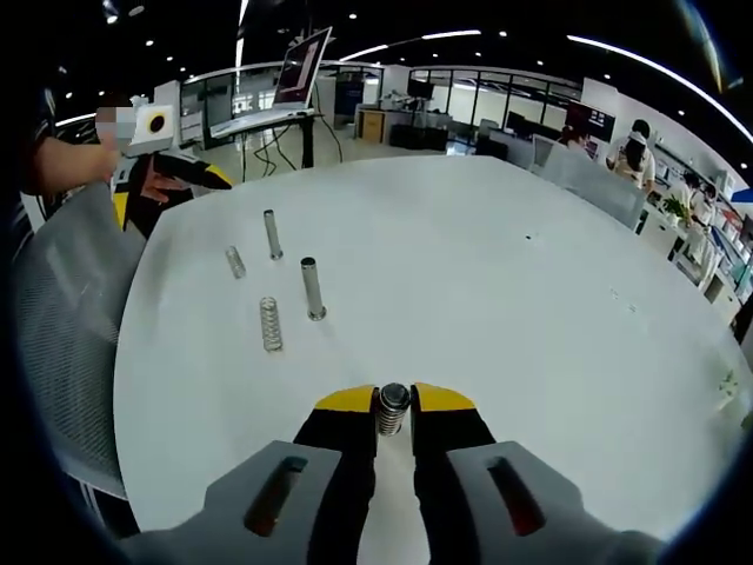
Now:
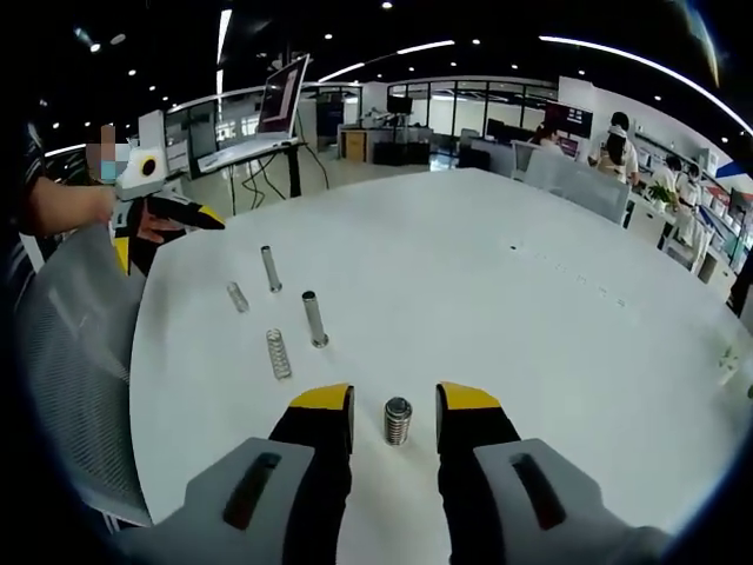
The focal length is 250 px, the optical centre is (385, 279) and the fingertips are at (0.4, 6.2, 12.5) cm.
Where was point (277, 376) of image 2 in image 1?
[267, 348]
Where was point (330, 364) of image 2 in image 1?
[325, 338]
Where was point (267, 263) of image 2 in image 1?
[269, 228]
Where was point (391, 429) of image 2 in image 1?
[384, 417]
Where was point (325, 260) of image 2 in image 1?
[332, 230]
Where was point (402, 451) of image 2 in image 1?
[395, 442]
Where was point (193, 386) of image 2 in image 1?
[180, 353]
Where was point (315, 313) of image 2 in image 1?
[314, 283]
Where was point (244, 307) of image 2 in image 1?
[240, 273]
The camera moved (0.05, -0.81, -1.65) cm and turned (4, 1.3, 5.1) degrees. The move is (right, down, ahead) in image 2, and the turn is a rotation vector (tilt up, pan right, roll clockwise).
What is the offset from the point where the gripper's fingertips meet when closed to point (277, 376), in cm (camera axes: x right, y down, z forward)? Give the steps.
In image 1: (267, 348)
Lens distortion: too large to triangulate
Depth ≈ 19.4 cm
Right of the camera ≈ -9.5 cm
Down from the camera ≈ 8.6 cm
Offset = (right, down, depth) - fingertips = (-9.5, 8.6, 19.4) - (0.4, 6.2, 12.5) = (-9.9, 2.4, 6.9) cm
If I closed now, would that point be between the fingertips? no
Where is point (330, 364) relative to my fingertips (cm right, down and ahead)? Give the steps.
In image 1: (325, 338)
Lens distortion: small
Without the rotation = (325, 338) rotated by (-4, -1.3, -5.1) degrees = (324, 363)
Parallax in x = 324 - 330 = -6 px, too small to triangulate
Depth ≈ 20.9 cm
Right of the camera ≈ -4.9 cm
Down from the camera ≈ 7.5 cm
Offset = (right, down, depth) - fingertips = (-4.9, 7.5, 20.9) - (0.4, 6.2, 12.5) = (-5.3, 1.3, 8.4) cm
If I closed now, would that point be between the fingertips? no
